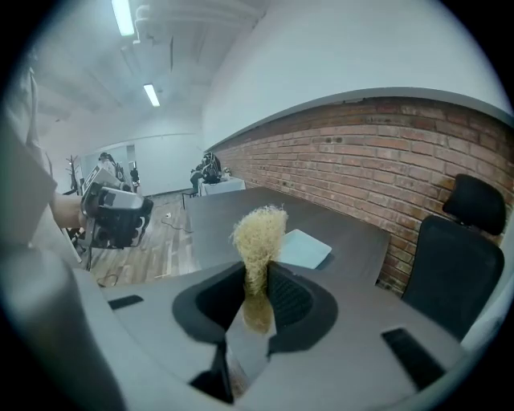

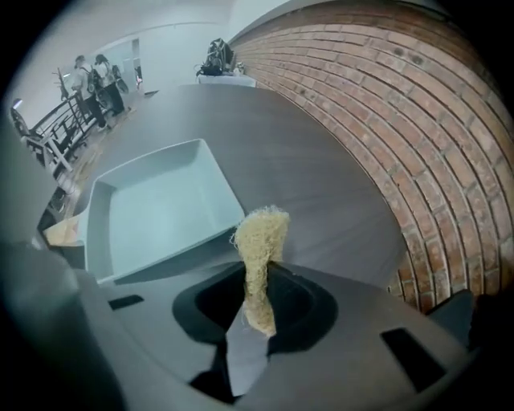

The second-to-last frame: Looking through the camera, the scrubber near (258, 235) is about 4.0 inches away.
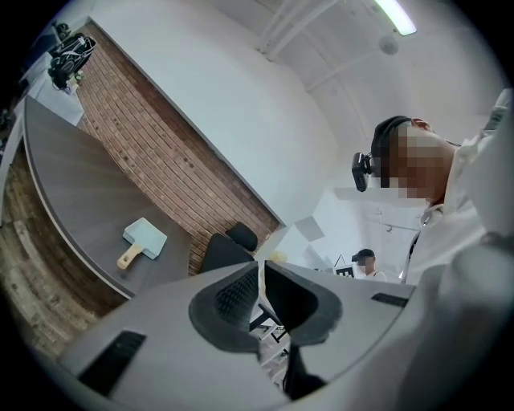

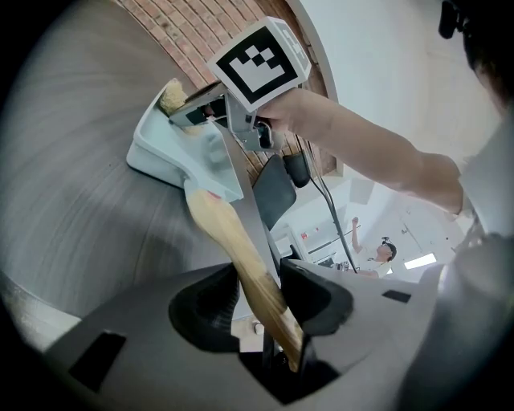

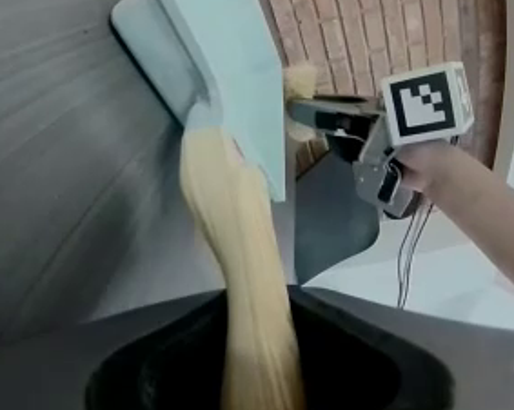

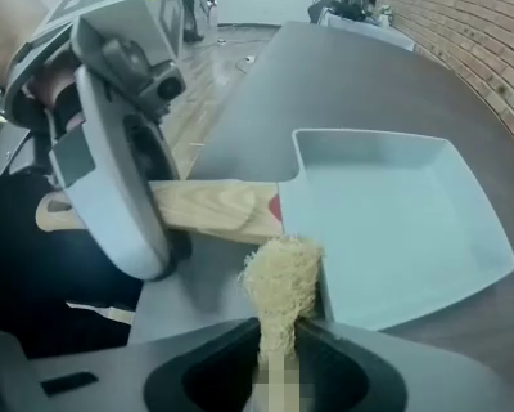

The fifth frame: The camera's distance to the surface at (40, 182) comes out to 2.5 inches.
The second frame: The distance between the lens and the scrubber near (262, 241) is 3.9 inches.
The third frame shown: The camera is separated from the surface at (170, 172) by 32.8 inches.
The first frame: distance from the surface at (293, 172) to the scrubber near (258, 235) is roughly 37.5 inches
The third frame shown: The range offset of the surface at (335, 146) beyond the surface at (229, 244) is 22.8 inches.
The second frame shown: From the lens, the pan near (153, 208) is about 5.6 inches away.
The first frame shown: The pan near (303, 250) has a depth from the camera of 15.7 inches.
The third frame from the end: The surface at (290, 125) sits 5.8 inches from the camera.
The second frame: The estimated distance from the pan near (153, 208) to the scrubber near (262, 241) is 6.2 inches.
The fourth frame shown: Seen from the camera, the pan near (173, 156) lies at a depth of 3.2 inches.
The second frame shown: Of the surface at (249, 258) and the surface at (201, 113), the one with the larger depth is the surface at (201, 113).
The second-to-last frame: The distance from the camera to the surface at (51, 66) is 2.6 inches.
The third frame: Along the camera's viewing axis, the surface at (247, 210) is 46.3 inches out.
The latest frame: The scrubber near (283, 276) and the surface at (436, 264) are 5.9 inches apart.
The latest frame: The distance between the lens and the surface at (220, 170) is 7.4 inches.
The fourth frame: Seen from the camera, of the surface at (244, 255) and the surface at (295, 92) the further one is the surface at (295, 92).
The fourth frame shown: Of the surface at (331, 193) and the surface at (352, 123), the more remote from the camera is the surface at (331, 193).
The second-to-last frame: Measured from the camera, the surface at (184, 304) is 3.5 inches away.
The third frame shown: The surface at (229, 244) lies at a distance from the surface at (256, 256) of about 14.0 inches.
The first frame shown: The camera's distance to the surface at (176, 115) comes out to 115.8 inches.
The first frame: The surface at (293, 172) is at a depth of 37.7 inches.
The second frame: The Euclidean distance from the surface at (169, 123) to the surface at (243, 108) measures 10.2 inches.
